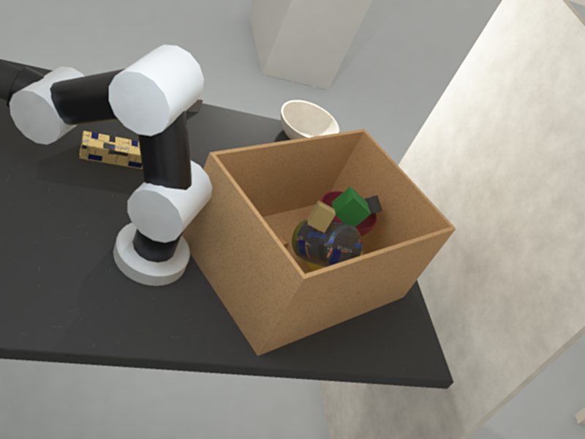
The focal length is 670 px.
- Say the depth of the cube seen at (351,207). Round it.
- Around 1.3 metres.
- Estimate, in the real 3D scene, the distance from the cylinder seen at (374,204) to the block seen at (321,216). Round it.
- Around 0.2 metres.
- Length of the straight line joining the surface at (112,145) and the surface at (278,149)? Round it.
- Around 0.4 metres.
